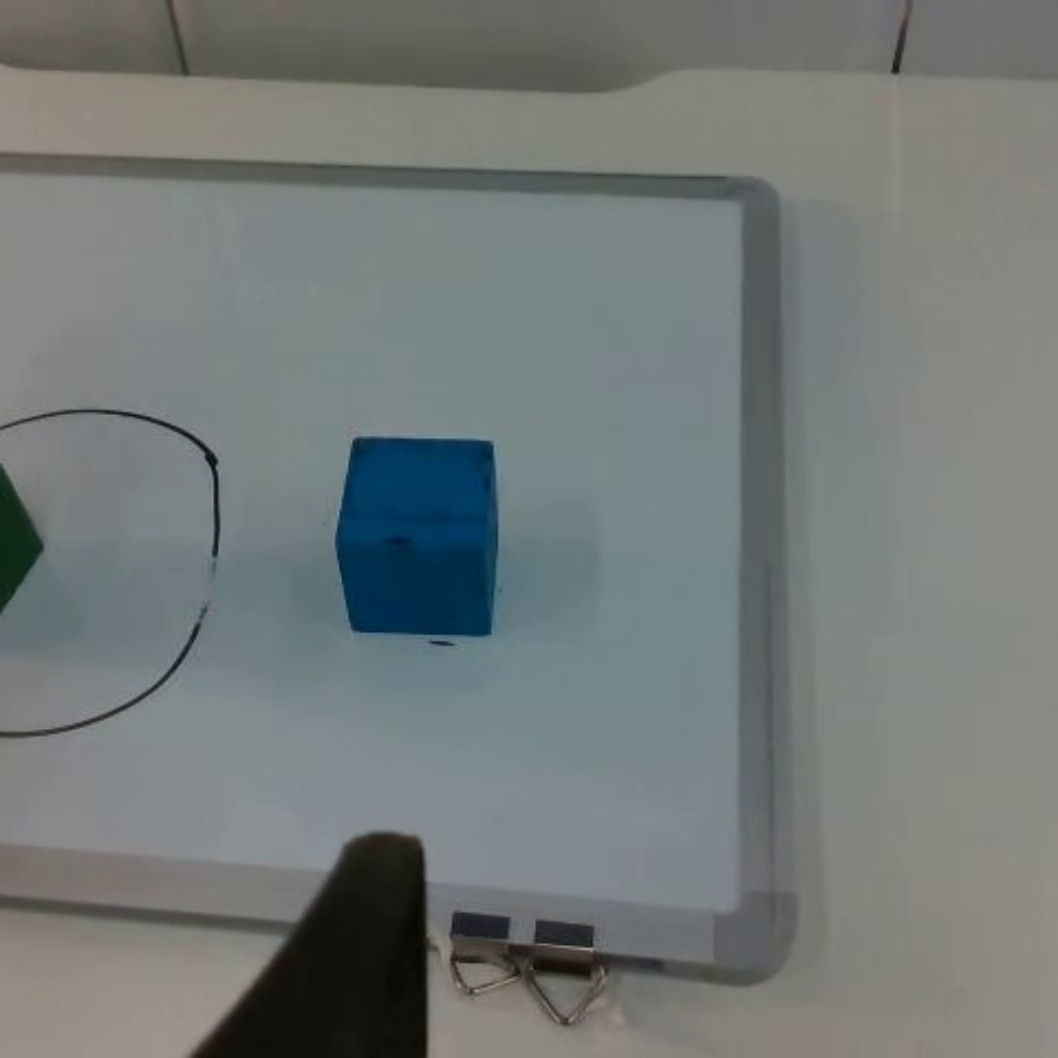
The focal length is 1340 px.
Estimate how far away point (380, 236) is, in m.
0.612
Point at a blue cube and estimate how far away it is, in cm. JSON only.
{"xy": [419, 519], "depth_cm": 42.9}
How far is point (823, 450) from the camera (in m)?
0.515
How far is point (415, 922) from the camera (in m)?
0.103
